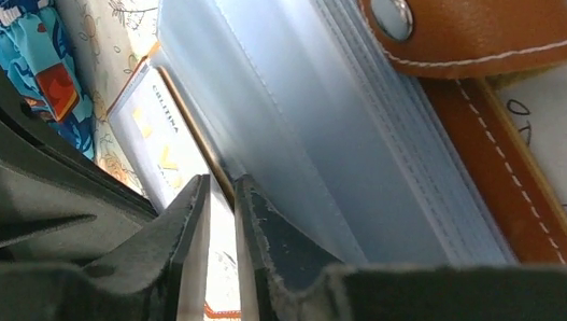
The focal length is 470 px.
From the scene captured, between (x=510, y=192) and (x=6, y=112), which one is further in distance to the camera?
(x=6, y=112)

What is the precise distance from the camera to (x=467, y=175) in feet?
0.314

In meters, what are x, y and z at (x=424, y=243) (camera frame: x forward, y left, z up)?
(0.103, -0.029, -0.017)

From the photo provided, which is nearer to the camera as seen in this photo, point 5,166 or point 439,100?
point 439,100

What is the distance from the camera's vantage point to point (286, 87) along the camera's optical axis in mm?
115

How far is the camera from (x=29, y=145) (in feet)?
0.541

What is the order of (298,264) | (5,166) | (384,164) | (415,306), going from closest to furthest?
(415,306)
(298,264)
(384,164)
(5,166)

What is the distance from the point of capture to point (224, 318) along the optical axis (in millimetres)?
203

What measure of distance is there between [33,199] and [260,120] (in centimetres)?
10.1

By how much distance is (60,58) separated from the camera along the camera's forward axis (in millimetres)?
218

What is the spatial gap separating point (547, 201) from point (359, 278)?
0.220 ft

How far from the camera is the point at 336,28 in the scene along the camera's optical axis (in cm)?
9.5

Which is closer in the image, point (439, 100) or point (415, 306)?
point (415, 306)

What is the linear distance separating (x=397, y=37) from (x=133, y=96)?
0.112 metres

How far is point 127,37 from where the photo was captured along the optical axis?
0.612 feet

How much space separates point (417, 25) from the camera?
8.1cm

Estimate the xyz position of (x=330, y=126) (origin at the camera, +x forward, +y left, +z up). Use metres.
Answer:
(0.110, -0.011, 0.008)

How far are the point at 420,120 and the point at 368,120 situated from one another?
0.40 inches

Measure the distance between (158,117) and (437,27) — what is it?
0.108 meters

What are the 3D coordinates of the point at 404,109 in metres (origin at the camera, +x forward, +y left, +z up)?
(0.097, -0.024, 0.011)

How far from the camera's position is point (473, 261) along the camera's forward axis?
0.098 m

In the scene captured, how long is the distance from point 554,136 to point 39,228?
0.544 ft

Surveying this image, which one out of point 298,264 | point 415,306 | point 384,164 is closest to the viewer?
point 415,306
